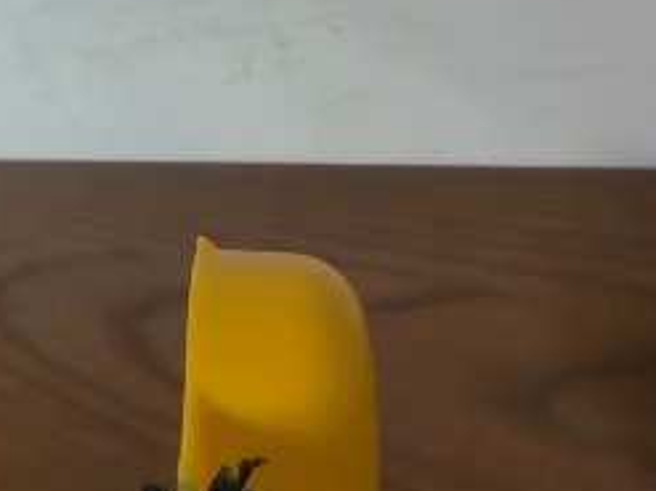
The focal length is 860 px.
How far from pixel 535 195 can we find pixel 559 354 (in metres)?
0.077

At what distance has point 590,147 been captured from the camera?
361 mm

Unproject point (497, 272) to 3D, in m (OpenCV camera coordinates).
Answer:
(0.064, 0.011, 0.355)

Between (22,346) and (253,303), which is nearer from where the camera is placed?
(253,303)

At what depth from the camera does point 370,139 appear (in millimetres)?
407

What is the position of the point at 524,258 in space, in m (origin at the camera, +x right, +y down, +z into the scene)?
(0.074, 0.005, 0.354)

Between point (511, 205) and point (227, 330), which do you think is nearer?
point (227, 330)

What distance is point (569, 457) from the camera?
0.975 ft

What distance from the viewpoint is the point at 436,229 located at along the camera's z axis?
0.382 metres

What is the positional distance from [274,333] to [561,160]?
0.271 meters

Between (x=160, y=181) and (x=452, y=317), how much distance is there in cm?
20.4

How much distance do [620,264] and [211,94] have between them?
20.1 cm

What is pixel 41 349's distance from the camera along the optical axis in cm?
43.5

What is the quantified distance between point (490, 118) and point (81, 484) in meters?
0.234

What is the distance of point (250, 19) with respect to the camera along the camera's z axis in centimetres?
37.1

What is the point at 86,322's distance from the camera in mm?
434

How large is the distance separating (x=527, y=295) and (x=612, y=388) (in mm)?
50

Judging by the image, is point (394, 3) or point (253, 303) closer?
point (253, 303)

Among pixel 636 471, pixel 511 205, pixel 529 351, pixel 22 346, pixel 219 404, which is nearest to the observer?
pixel 219 404

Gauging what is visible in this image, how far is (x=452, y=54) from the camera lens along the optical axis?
347mm

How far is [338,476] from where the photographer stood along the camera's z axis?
12.2cm

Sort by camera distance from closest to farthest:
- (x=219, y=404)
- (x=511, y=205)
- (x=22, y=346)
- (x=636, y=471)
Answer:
(x=219, y=404)
(x=636, y=471)
(x=511, y=205)
(x=22, y=346)

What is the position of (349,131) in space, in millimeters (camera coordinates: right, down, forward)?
(8, -53, 408)
